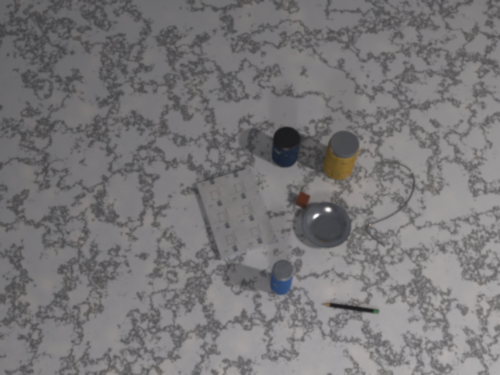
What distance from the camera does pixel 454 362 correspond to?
1.522 meters

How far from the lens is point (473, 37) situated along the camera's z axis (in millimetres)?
1951

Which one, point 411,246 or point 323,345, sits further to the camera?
point 411,246

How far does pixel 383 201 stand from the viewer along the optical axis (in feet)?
5.601

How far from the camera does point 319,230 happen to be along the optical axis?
1.664 metres

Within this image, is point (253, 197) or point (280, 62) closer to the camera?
point (253, 197)

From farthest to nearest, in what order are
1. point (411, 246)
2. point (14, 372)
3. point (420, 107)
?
point (420, 107), point (411, 246), point (14, 372)

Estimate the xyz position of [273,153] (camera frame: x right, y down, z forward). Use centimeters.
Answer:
(6.4, -9.5, 172.0)

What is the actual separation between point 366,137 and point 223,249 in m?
0.541

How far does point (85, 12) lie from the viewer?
1981mm

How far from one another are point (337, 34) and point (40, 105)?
937 millimetres

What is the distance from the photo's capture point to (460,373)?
4.958 ft

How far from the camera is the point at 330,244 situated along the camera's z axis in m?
1.634

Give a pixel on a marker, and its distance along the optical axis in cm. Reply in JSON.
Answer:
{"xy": [352, 308], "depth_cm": 156.7}

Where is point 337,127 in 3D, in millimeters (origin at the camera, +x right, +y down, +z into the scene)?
(255, -175, 1806)

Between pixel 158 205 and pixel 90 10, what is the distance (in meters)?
0.732

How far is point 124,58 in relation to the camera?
1906 millimetres

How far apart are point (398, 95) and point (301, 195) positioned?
1.522ft
